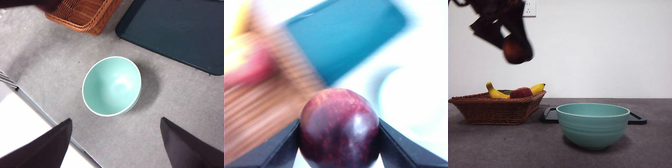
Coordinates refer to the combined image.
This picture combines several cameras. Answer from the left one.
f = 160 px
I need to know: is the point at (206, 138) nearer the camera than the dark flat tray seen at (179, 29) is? yep
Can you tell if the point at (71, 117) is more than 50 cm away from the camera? nope
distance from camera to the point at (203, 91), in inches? 11.4 in
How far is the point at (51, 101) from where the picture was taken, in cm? 41.9 cm
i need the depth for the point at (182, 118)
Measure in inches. 11.4 in
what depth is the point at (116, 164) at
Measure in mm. 305 mm
